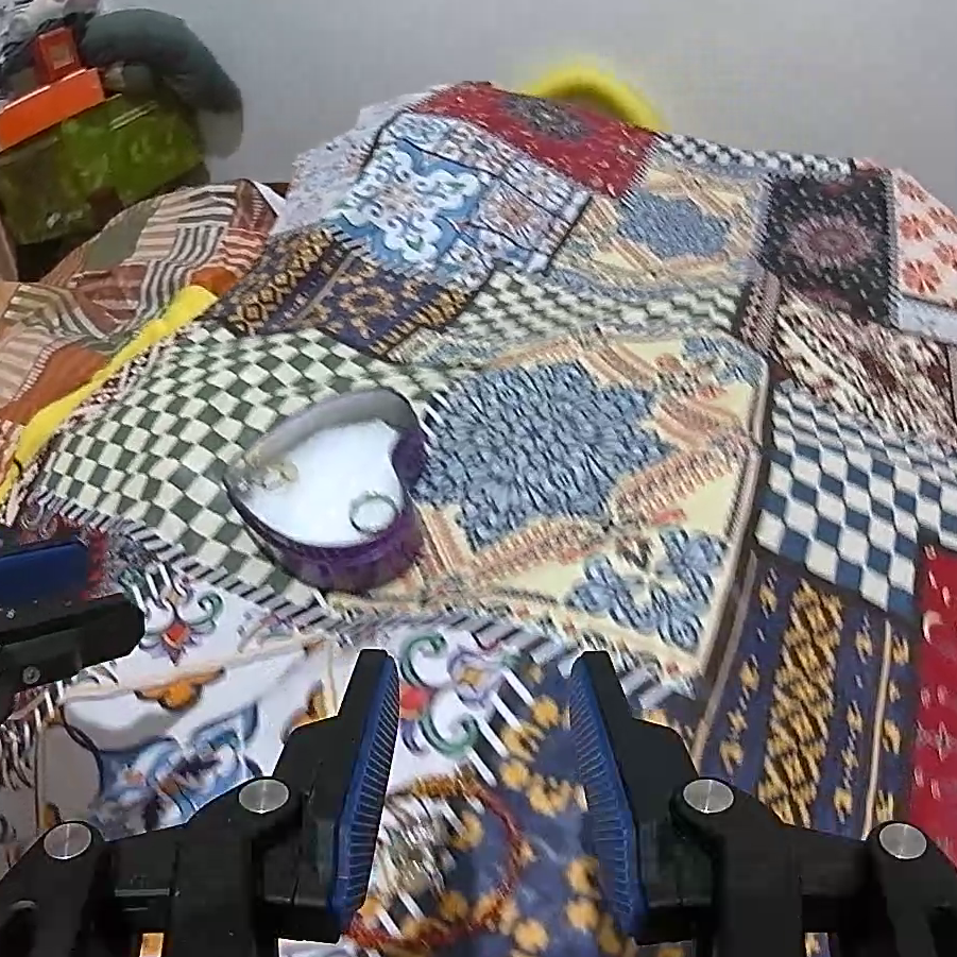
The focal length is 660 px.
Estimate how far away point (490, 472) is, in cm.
32.2
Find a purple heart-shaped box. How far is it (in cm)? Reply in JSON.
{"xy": [363, 563], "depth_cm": 28.1}
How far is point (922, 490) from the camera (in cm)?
27.5
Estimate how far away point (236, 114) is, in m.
1.438
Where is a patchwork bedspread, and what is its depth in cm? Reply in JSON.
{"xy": [729, 410], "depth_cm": 30.9}
